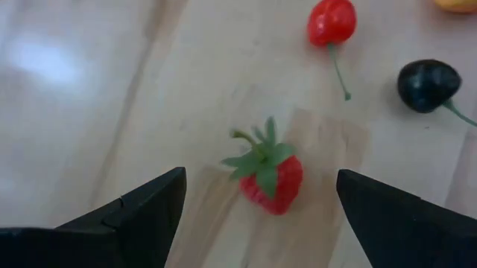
Q1. Homework: given the wrist camera view, must the robot's hand move up or down to point directly at the red berry at (276, 205)?
A1. down

Q2. How far ahead of the fingertips is the red cherry at (332, 21), measured along the gripper's pointing direction? In centimeters, please.
A2. 3.9 centimetres

Q3. My fingers vs the strawberry: how far apart, left to right? In centimeters, please.
A3. right by 0.3 centimetres

Q4. For alignment with the red cherry at (332, 21), is a left correction of the hand required?
A4. no

Q5. How should the TCP move vertically in its camera image, up or down, to point straight at the red cherry at (332, 21)?
A5. up

Q6. Measure the sideways offset of the red berry at (276, 205) from the jaws. In centimeters, please.
A6. right by 0.7 centimetres

